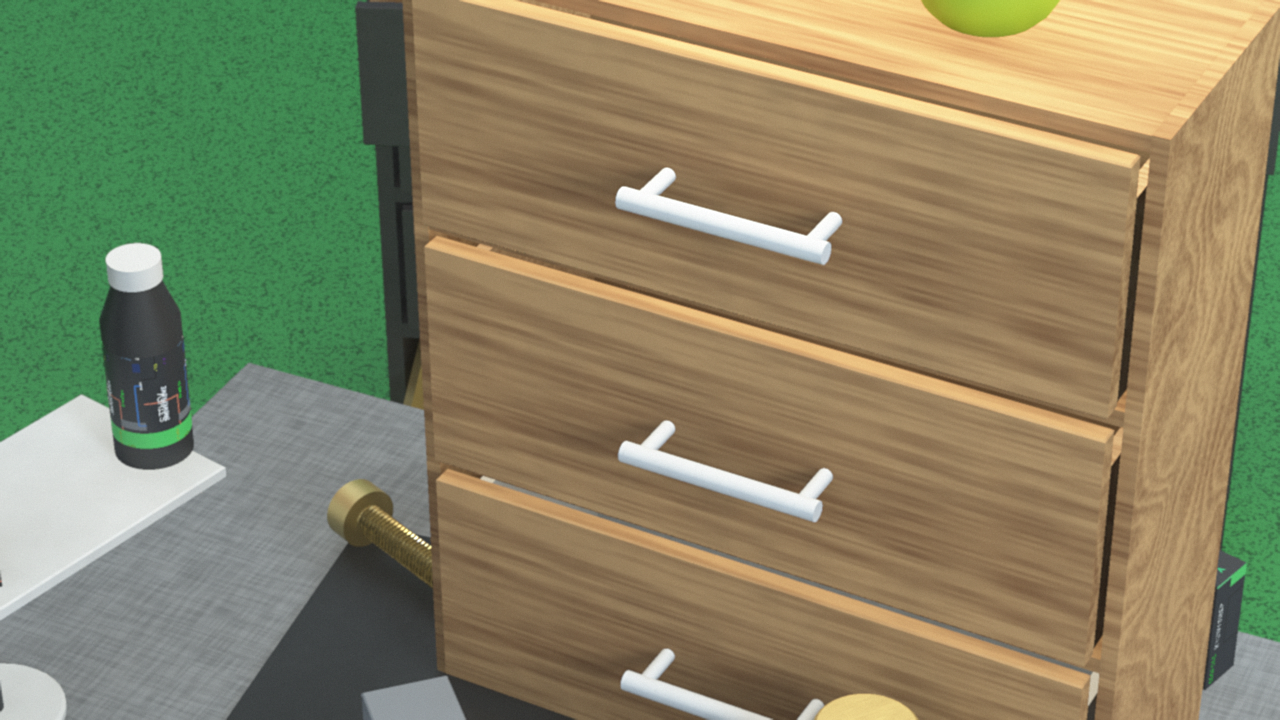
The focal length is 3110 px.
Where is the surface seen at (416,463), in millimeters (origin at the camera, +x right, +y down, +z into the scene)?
(-143, 66, 1990)

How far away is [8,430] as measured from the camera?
10.473ft

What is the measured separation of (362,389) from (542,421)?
1615mm

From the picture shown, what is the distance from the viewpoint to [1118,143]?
140.9cm

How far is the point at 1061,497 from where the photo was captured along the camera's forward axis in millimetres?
1509

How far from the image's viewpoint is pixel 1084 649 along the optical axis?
1.550 m

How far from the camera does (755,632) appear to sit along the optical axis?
1655 millimetres

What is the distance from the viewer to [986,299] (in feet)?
4.832

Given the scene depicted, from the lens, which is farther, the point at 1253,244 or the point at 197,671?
the point at 197,671

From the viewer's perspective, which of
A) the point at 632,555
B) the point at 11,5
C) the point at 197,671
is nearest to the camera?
the point at 632,555

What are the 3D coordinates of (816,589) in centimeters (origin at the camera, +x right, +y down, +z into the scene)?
(9.3, 12.0, 163.1)

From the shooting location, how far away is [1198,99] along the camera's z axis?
142.5 centimetres

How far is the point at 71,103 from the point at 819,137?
2.438 meters

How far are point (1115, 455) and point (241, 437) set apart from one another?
2.296ft

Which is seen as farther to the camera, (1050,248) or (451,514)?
(451,514)

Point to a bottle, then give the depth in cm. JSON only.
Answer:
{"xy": [144, 362], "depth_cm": 172.9}

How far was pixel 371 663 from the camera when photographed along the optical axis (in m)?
1.817

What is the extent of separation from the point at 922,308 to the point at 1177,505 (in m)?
0.192
